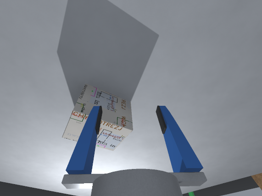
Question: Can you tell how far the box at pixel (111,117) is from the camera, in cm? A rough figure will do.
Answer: ~18 cm

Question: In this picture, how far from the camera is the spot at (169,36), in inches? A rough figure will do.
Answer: ~7 in

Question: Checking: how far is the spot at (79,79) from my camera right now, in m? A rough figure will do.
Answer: ~0.20 m

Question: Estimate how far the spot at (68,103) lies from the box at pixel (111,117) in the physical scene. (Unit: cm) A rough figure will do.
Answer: ~11 cm

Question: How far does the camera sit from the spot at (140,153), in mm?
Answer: ~367 mm

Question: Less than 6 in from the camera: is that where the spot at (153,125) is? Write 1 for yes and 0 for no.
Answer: 0

